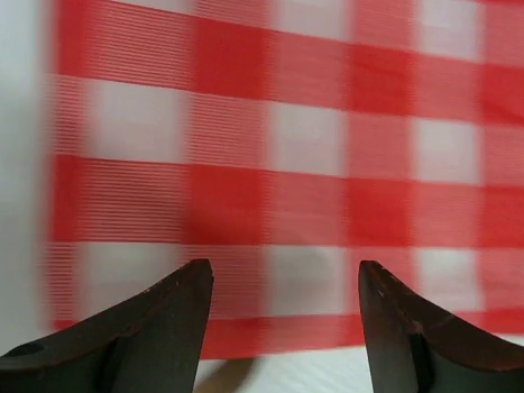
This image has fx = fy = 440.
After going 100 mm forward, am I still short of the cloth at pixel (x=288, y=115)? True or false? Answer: False.
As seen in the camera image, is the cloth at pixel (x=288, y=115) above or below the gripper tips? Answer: Above.
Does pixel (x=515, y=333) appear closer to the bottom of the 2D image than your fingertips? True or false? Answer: True.
